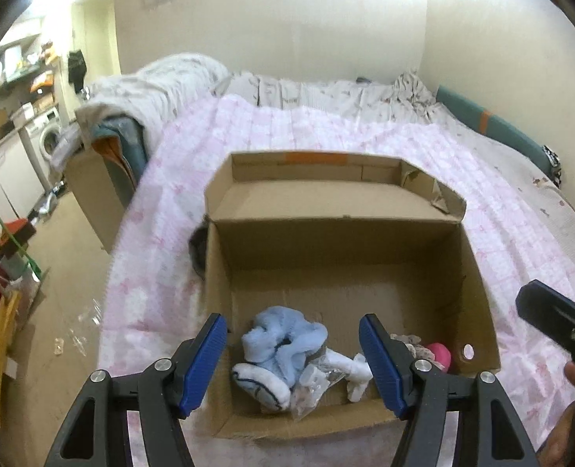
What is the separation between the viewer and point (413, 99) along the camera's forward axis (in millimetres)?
1180

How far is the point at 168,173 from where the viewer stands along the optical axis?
0.423 m

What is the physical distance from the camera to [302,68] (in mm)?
1287

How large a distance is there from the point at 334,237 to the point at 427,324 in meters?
0.179

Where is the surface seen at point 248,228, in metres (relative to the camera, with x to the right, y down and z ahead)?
(-0.035, -0.005, 0.219)

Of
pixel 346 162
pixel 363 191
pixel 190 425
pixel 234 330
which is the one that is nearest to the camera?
pixel 190 425

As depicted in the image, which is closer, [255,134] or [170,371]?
[170,371]

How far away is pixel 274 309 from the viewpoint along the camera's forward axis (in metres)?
0.250

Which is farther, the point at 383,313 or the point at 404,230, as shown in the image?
the point at 383,313

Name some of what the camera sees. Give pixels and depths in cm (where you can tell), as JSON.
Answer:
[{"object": "washing machine", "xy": [45, 139]}, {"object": "pink soft toy", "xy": [438, 354], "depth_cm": 21.1}, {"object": "open cardboard box", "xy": [334, 237], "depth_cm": 24.4}, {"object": "light blue fluffy cloth", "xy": [283, 343], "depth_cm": 21.7}]

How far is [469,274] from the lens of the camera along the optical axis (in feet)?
0.706

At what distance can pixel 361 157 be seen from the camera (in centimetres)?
37.2

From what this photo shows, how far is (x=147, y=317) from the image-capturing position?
257 millimetres

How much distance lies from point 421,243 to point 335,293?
0.414 ft

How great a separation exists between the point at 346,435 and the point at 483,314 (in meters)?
0.196

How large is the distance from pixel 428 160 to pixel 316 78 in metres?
1.118

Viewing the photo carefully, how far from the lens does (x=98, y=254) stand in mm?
967

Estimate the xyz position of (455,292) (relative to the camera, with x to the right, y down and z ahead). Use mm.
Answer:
(207, 69, 239)
